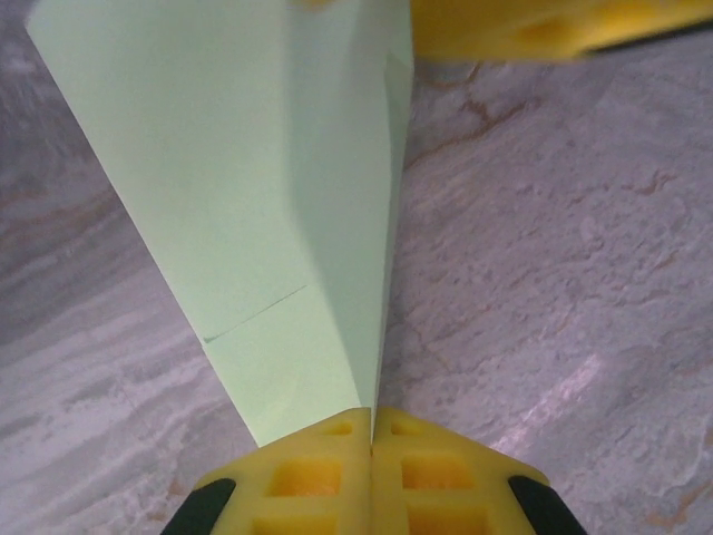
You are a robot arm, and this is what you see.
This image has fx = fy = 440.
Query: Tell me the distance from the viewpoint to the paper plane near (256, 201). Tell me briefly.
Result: Estimated at 0.118 meters.
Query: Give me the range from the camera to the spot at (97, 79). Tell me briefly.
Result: Roughly 0.120 meters from the viewpoint.
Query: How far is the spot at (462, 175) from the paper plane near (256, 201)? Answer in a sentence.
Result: The distance is about 0.057 meters.
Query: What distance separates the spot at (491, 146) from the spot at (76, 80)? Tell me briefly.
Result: About 0.117 meters, straight-line.
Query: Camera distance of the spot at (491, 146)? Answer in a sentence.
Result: It's roughly 0.122 meters from the lens.
